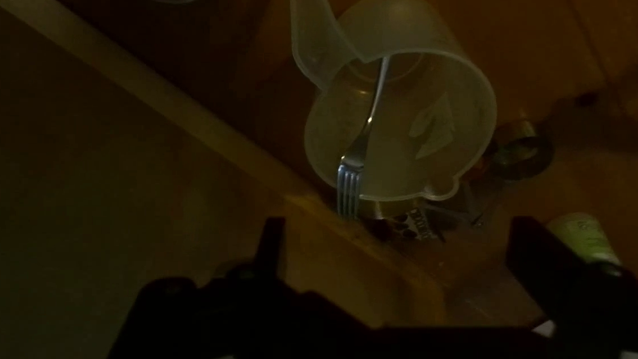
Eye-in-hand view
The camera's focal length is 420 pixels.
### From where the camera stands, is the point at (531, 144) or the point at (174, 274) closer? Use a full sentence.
Between the point at (531, 144) and the point at (174, 274), the lens is nearest to the point at (174, 274).

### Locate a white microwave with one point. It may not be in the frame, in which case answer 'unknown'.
unknown

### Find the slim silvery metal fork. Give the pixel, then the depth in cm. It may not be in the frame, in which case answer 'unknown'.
(356, 153), 30cm

